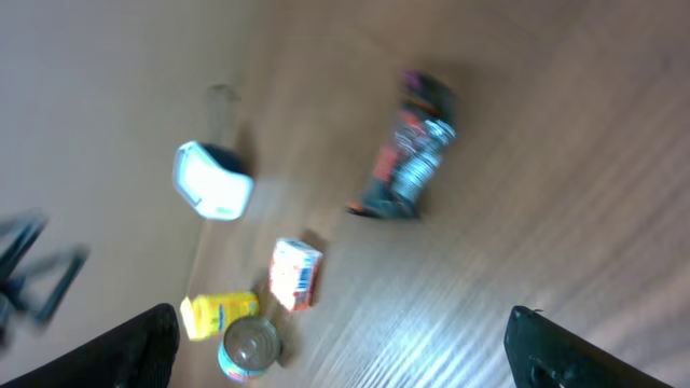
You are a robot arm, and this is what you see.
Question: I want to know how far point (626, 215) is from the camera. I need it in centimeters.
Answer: 18.0

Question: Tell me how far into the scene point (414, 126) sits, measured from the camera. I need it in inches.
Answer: 11.0

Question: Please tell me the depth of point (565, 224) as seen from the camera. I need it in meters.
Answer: 0.203

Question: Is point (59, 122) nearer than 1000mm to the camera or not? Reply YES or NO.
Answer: YES

